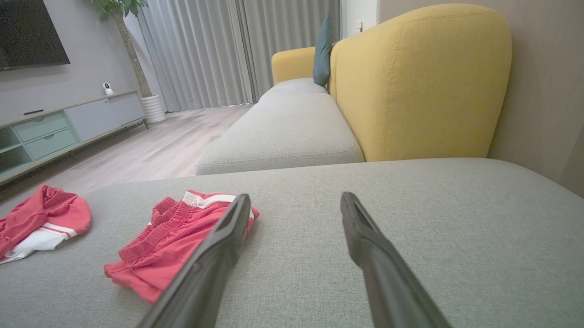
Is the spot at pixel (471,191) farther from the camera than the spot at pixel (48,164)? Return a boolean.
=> false
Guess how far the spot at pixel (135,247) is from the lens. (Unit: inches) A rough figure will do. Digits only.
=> 11
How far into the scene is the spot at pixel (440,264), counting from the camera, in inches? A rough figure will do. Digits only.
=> 10
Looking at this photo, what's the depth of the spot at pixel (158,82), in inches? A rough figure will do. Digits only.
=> 147
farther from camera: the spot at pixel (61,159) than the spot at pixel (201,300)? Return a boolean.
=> true
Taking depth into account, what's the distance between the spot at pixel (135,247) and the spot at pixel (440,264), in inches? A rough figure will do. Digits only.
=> 14
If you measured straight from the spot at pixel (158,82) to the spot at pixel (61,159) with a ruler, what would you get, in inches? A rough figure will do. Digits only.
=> 84
